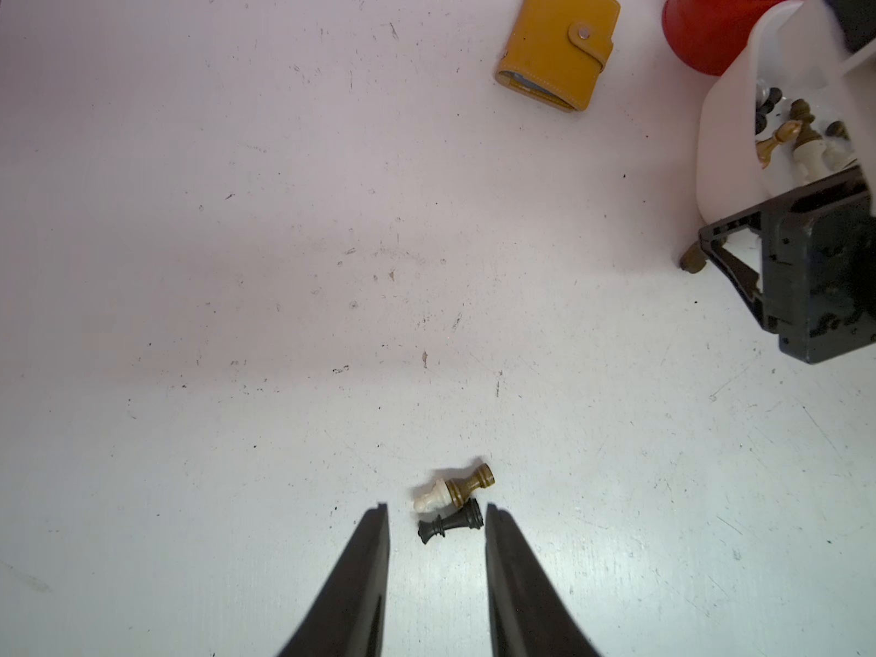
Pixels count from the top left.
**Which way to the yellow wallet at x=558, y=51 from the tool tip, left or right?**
Right.

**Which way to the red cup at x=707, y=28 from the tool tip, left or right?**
Right.

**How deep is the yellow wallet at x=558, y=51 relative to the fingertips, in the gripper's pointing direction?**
29.3 cm.

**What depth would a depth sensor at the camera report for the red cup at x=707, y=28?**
29.9 cm.

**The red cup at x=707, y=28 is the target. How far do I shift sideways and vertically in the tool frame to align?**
22.4 cm to the right, 15.4 cm up.

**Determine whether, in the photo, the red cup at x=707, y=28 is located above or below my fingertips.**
Above.

